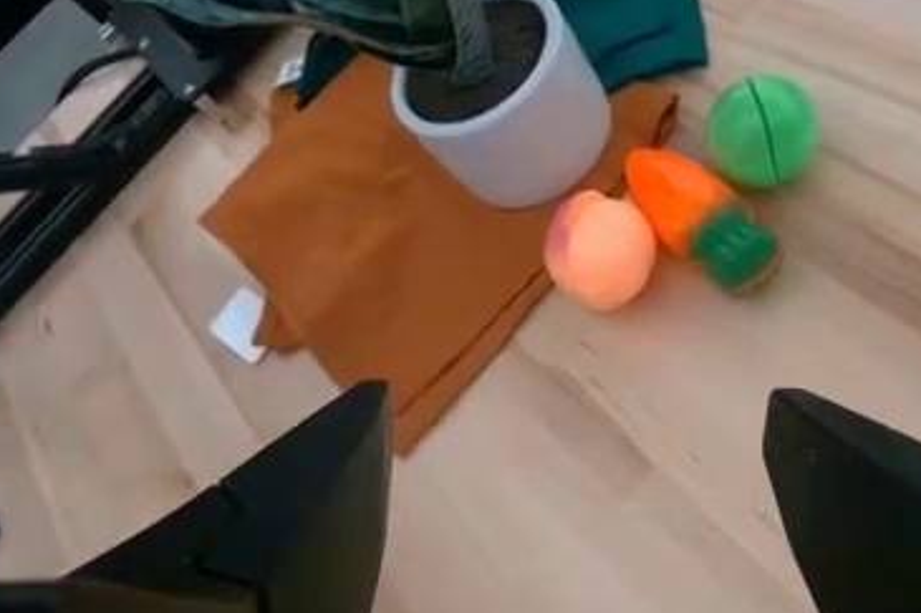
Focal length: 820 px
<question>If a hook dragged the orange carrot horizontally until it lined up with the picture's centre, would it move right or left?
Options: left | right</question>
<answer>left</answer>
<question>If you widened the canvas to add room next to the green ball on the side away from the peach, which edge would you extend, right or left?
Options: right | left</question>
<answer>right</answer>
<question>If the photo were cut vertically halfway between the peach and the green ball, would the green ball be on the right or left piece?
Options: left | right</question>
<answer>right</answer>
